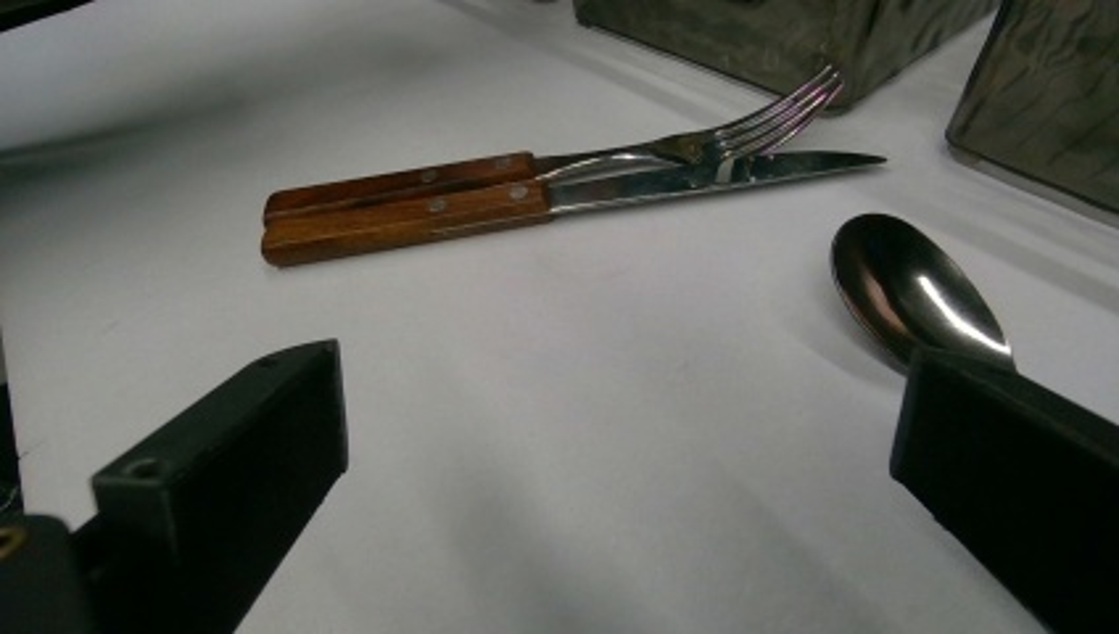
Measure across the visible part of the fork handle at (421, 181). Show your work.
Real span ~ 9.6 cm
Endpoints: (265, 208), (533, 163)
Span in the image = sqrt((533 - 265)**2 + (208 - 163)**2) = 272 px
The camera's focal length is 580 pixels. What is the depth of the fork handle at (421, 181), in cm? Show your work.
Distance from the camera = focal length * real span / span in the image = 580 * 9.6 / 272 = 20.5 cm
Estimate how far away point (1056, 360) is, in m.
0.13
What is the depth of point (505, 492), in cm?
13.2
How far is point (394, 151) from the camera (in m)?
0.23
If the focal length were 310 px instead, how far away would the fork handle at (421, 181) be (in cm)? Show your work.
Distance from the camera = focal length * real span / span in the image = 310 * 9.6 / 272 = 10.9 cm
